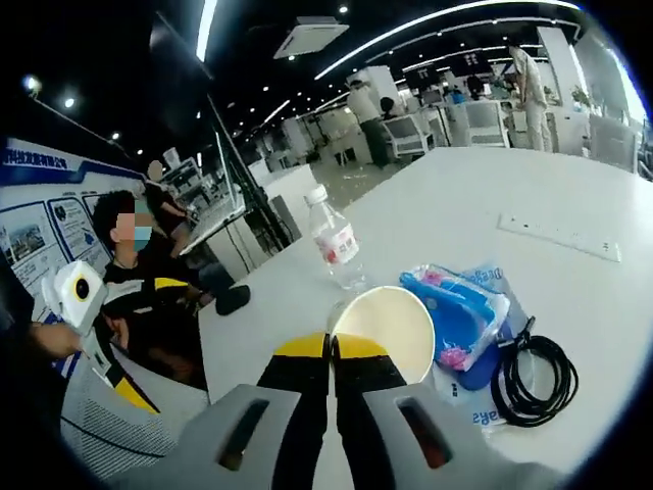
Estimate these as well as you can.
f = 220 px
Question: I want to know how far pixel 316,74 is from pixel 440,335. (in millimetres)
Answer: The real-world distance between pixel 316,74 and pixel 440,335 is approximately 5609 mm.

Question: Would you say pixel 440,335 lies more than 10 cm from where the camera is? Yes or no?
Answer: yes

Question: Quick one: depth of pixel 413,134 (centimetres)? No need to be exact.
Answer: Measured from the camera, pixel 413,134 is 235 cm away.

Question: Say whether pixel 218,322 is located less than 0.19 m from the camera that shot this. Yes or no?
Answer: no

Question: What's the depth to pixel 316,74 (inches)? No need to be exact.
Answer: Pixel 316,74 is at a depth of 158 in.

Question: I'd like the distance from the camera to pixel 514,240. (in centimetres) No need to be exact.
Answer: Pixel 514,240 appears at a camera distance of 28 cm.

